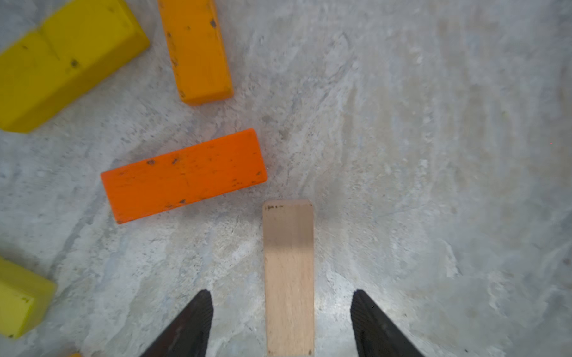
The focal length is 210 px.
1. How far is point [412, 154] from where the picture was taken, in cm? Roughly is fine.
13
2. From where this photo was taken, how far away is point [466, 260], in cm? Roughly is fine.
14
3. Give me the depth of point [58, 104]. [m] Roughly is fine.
0.12
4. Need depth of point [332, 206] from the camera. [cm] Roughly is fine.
14
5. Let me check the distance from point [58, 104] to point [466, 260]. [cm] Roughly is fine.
27
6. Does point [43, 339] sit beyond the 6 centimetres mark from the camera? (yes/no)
Yes.
